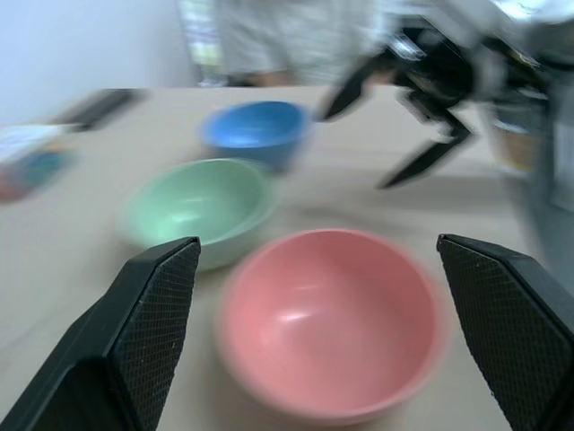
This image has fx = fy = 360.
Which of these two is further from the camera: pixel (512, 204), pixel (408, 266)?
Pixel (512, 204), I'd say.
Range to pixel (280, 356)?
Estimated at 0.249 meters.
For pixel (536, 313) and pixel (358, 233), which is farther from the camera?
Probably pixel (358, 233).
